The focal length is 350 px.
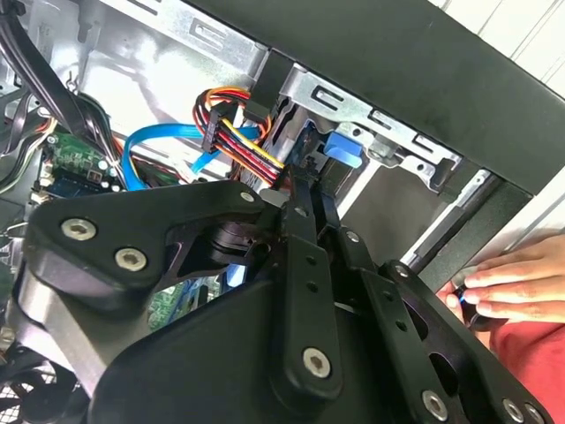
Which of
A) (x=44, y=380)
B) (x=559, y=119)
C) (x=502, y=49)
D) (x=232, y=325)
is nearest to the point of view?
(x=232, y=325)

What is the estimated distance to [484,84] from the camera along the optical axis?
0.125 metres

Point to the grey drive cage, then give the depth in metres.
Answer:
[370, 110], 0.133 metres

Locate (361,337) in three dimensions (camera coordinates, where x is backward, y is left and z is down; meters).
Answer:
(-0.084, -0.019, 0.031)

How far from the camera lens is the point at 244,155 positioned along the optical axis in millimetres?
154

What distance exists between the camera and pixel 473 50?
0.119 metres

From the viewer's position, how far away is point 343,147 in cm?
14.9

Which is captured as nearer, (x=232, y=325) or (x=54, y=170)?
(x=232, y=325)

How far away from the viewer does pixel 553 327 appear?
0.518 m

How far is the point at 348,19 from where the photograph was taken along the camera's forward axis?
0.368 ft

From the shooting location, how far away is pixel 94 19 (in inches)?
8.13

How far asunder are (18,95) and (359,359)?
24.4 centimetres

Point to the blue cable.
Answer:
(129, 144)

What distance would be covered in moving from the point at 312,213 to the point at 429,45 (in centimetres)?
6.9

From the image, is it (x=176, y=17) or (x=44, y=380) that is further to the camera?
(x=44, y=380)

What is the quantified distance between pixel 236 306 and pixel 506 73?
4.88 inches

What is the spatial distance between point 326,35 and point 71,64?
18.0 cm

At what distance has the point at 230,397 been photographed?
0.058 meters

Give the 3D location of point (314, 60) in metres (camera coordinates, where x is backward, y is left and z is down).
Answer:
(-0.118, -0.012, -0.051)
